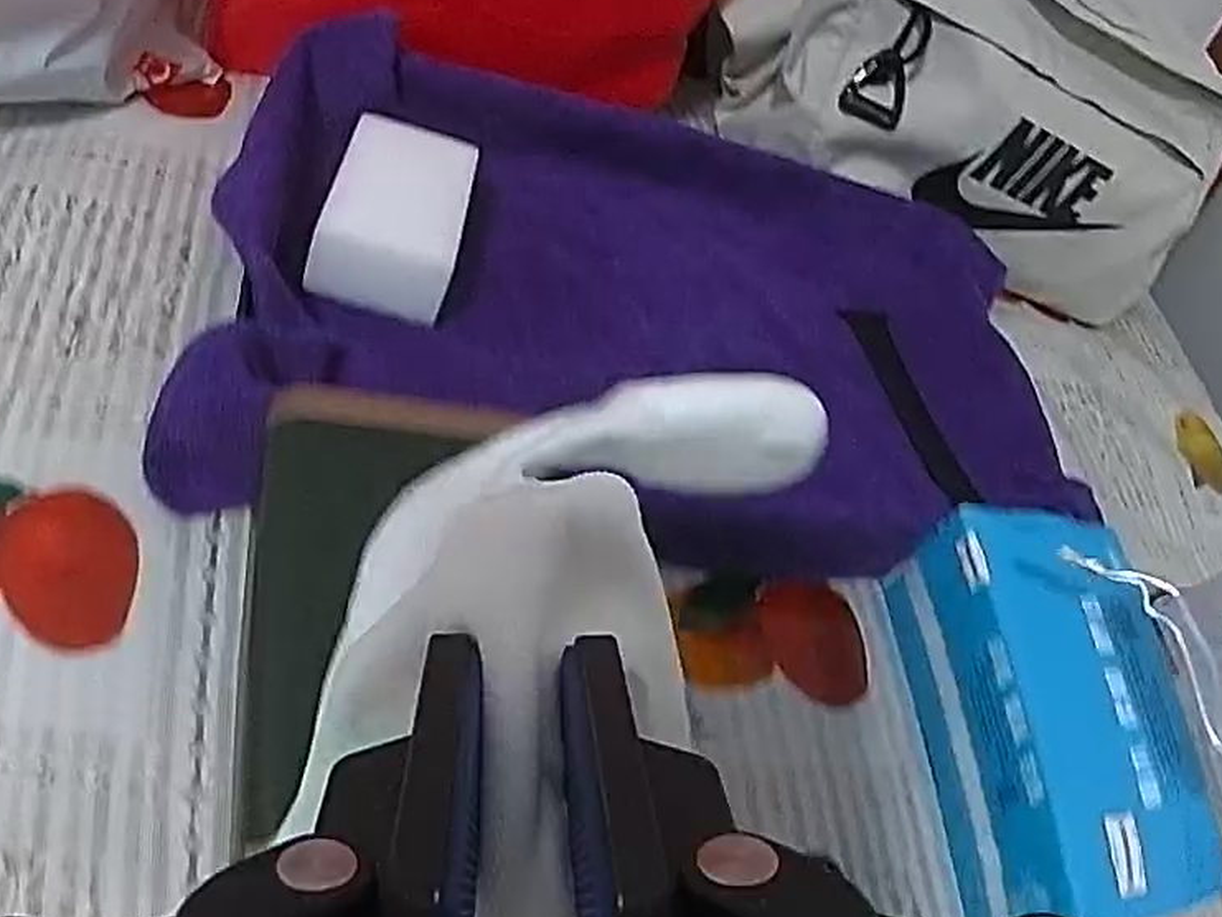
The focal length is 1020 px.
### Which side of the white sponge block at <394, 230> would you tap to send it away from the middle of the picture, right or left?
right

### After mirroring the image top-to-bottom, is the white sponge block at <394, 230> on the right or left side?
left

